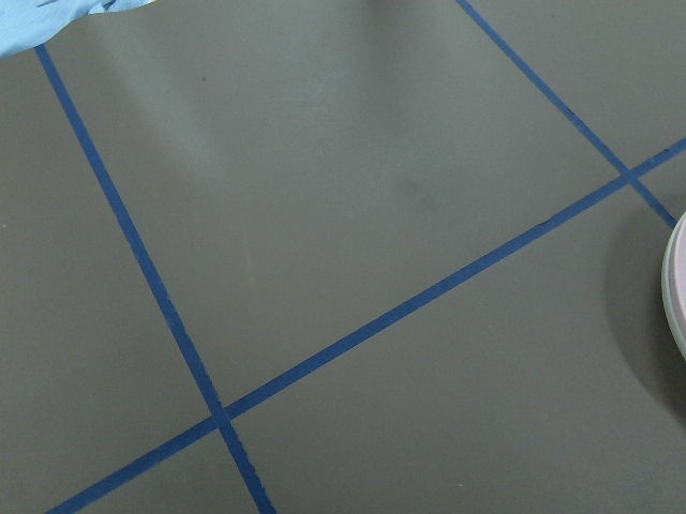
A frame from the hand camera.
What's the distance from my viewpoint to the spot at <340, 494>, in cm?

Estimated at 33.9 cm.

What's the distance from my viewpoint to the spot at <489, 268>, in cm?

Estimated at 40.6 cm.

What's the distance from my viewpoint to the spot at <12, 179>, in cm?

Estimated at 42.1 cm.

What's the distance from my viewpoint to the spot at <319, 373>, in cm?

Estimated at 36.8 cm.

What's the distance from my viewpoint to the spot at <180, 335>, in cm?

Estimated at 37.5 cm.

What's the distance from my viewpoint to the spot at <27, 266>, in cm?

Estimated at 39.2 cm.

